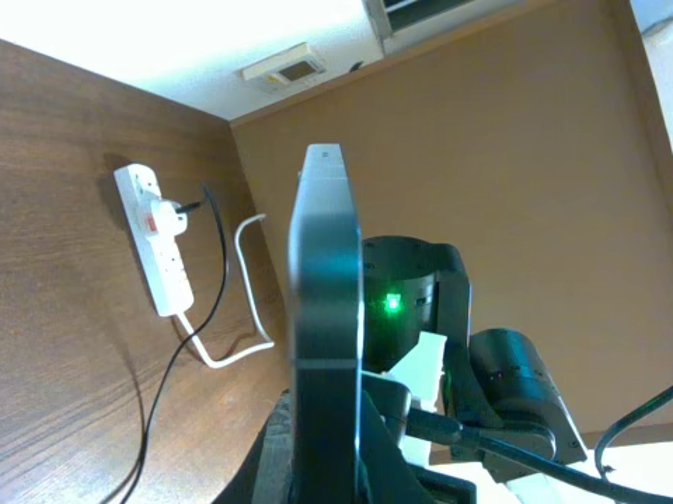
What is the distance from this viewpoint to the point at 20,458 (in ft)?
1.235

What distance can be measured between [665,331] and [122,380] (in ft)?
3.006

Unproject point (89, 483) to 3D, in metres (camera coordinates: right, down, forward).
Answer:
(-0.239, 0.224, 0.431)

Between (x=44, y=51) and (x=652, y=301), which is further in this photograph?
(x=652, y=301)

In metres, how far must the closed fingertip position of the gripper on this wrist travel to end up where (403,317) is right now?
0.153

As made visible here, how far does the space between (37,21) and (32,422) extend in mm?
404

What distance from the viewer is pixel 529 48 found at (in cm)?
86.5

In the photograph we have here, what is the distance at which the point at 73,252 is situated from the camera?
49.2cm

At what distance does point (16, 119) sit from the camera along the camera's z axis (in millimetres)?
468

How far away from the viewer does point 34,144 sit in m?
0.481

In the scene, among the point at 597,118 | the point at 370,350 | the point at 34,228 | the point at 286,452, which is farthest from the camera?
the point at 597,118

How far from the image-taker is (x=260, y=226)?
3.310 ft

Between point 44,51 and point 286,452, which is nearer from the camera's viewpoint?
point 286,452

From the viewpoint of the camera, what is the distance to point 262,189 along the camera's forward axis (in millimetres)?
1011

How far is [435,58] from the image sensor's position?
908 mm

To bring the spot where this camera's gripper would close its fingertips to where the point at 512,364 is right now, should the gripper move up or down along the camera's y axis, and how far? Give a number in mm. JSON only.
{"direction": "down", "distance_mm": 36}

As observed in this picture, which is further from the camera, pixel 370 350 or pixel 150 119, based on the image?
pixel 150 119

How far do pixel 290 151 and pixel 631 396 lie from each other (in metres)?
0.837

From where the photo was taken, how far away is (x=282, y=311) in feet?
3.271

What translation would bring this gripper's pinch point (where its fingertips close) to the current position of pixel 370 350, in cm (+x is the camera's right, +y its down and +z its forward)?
(2.1, 2.1, 15.7)

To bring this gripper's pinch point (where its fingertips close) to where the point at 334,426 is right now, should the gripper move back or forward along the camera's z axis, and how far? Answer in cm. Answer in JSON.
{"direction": "back", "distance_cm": 3.0}

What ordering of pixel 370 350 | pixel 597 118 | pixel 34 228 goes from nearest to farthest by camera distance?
1. pixel 370 350
2. pixel 34 228
3. pixel 597 118

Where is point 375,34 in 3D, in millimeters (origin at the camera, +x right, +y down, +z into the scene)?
(66, -374, 781)

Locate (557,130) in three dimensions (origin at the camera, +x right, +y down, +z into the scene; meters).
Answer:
(0.417, -0.229, 0.864)

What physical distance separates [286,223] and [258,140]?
0.193 metres

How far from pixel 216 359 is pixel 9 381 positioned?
334 millimetres
